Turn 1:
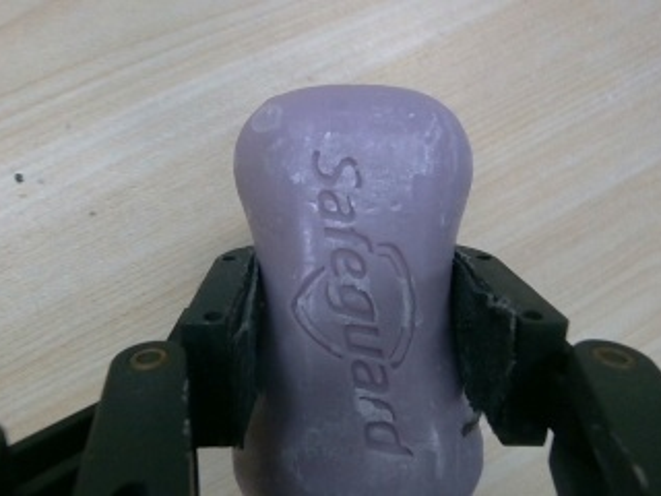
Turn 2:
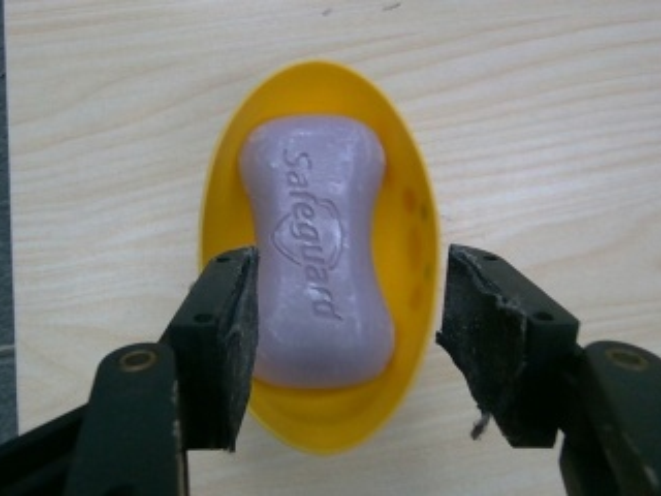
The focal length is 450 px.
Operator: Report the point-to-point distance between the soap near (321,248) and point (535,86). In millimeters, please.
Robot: 153 mm.
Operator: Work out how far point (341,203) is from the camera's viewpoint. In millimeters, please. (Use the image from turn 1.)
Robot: 82 mm.
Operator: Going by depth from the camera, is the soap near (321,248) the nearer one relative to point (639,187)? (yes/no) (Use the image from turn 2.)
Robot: Yes.
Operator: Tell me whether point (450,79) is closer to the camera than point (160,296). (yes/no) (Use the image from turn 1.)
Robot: No.
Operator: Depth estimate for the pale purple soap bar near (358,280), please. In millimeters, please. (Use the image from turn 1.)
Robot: 82 mm.
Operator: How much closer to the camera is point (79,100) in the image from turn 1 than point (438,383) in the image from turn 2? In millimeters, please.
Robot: 46 mm.
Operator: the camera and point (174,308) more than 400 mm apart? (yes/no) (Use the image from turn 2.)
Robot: No.
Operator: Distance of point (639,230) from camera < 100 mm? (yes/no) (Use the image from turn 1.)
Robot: No.
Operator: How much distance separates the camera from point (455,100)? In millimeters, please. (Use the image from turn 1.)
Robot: 172 mm.
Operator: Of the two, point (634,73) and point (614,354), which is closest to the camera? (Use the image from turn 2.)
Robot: Point (614,354).
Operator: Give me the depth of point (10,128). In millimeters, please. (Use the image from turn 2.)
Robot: 199 mm.
